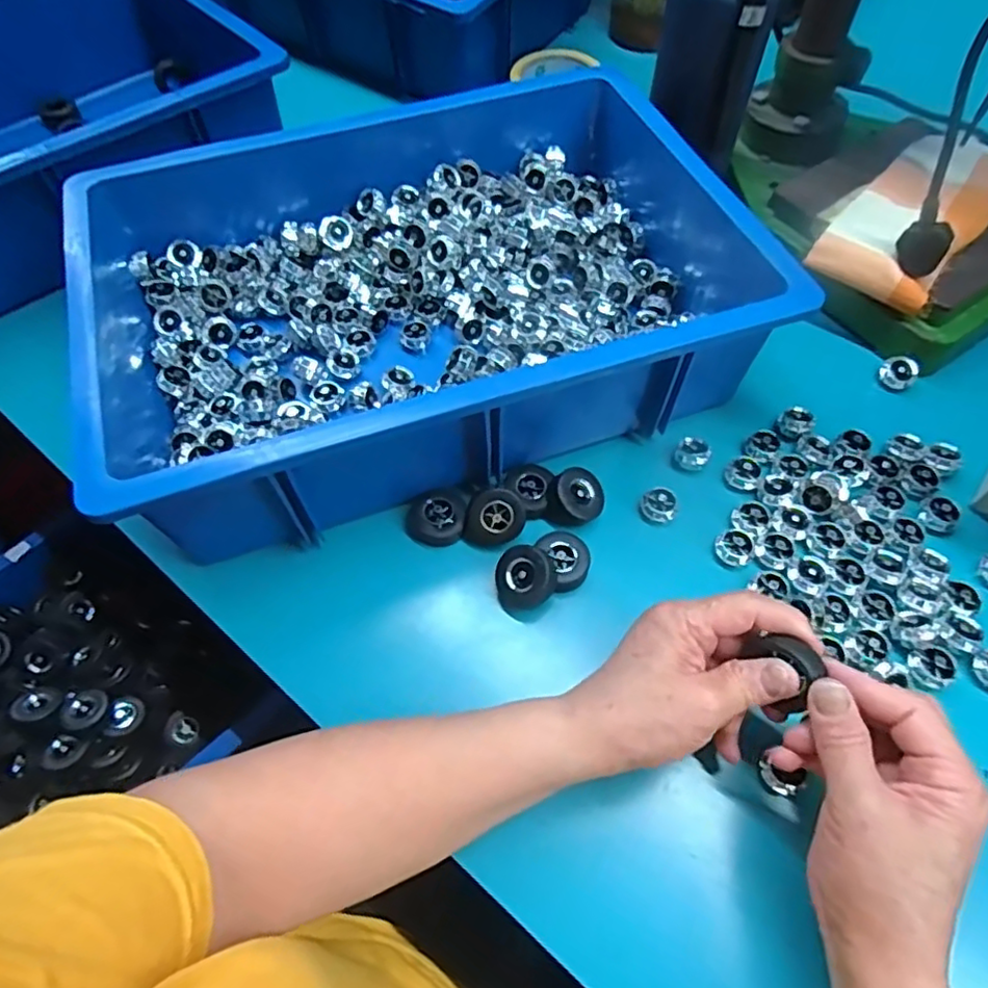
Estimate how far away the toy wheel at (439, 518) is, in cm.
43.1
